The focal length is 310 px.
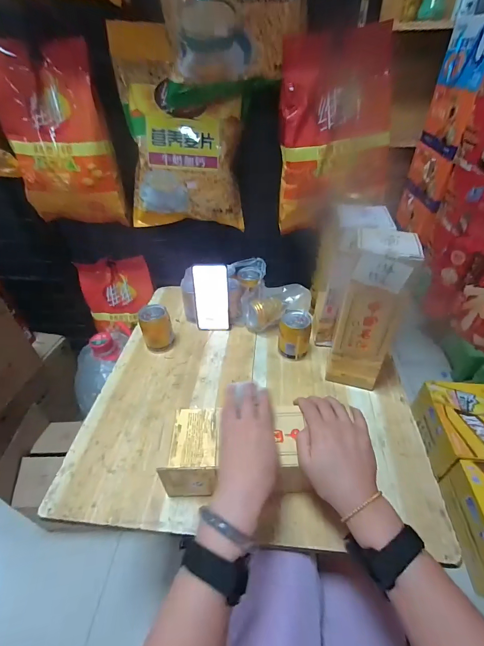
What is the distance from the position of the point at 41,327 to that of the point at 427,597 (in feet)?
3.68

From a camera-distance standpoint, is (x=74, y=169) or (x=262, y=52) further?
(x=74, y=169)

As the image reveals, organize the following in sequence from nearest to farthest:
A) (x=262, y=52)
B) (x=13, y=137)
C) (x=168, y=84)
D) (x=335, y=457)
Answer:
(x=335, y=457)
(x=262, y=52)
(x=168, y=84)
(x=13, y=137)

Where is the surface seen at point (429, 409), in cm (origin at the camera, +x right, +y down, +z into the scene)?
(61.9, 28.6, 102.7)

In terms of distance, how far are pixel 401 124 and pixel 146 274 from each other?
76.98 inches

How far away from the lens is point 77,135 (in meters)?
0.67

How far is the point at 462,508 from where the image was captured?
836mm

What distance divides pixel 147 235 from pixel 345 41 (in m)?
0.60

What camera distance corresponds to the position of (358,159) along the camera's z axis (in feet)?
2.18

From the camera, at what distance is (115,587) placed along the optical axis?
82.1 cm

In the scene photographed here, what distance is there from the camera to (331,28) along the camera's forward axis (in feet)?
1.84

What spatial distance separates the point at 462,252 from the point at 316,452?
1.14m

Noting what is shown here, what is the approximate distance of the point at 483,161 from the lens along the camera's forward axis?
1192 mm

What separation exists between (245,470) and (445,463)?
0.88 meters

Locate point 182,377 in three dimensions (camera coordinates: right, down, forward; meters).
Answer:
(-0.121, 0.110, 0.632)

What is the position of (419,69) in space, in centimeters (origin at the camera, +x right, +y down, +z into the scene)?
(95.9, -136.6, 167.6)

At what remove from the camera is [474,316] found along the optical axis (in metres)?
1.17

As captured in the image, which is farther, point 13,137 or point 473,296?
point 473,296

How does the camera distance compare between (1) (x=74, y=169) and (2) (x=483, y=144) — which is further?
(2) (x=483, y=144)

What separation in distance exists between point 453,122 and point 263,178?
47.32 inches

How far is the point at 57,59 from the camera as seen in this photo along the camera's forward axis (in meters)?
0.61

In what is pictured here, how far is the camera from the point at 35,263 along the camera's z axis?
938 millimetres

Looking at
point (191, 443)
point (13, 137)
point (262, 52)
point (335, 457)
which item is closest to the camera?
point (335, 457)
